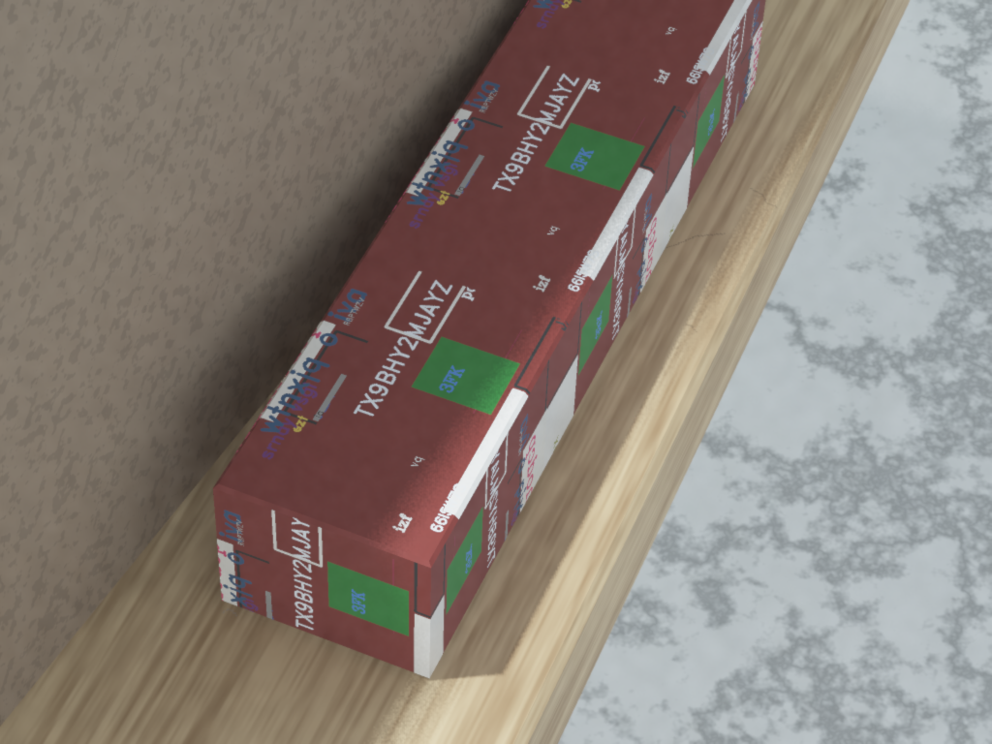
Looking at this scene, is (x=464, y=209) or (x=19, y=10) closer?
(x=19, y=10)

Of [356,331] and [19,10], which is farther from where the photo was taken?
[356,331]

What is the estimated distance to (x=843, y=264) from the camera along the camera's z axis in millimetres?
1675

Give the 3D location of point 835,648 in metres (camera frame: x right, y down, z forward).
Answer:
(0.183, 0.149, 1.487)

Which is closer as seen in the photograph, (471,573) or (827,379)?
(471,573)

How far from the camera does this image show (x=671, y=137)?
57.4 centimetres

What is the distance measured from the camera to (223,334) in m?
0.539

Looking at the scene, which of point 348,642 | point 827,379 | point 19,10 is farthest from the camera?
point 827,379

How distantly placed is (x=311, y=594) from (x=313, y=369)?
1.70 inches

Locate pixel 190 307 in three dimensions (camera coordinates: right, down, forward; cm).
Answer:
(-5.8, -1.2, 52.0)

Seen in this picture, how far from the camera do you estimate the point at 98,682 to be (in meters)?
0.524

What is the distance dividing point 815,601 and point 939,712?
3.70 inches

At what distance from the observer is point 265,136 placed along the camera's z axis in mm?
520

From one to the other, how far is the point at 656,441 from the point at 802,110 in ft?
0.348

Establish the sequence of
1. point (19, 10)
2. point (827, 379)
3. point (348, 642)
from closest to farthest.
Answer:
point (19, 10)
point (348, 642)
point (827, 379)

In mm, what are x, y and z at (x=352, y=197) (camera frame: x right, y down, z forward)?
(-30, -36, 571)

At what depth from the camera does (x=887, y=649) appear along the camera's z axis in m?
1.488

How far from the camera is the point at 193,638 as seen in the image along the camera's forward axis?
1.744 feet

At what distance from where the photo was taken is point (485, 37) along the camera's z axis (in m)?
0.604

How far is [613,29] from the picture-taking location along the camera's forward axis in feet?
1.953

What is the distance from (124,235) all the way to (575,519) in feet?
0.393

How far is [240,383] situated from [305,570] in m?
0.055

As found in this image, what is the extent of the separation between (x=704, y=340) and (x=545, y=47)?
0.234 ft
